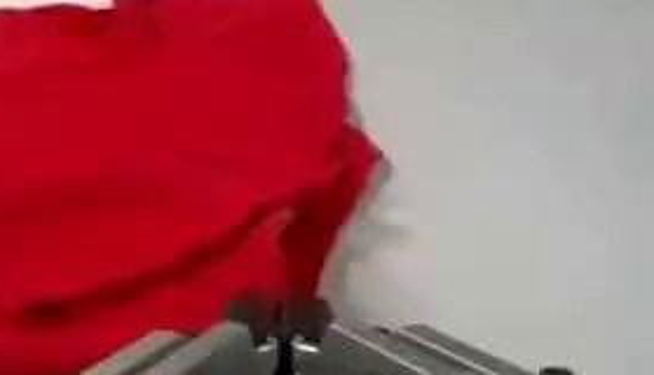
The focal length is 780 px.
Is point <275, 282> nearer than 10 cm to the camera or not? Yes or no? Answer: No.
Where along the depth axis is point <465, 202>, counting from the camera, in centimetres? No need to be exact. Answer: 36 cm.
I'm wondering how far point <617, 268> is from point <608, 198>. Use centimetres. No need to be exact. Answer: 5 cm.
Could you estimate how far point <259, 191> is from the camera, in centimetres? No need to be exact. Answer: 33 cm.
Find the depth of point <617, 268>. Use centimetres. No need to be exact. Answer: 32 cm.
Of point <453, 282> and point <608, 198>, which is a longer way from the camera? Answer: Point <608, 198>.
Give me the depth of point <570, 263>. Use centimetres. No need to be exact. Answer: 32 cm.
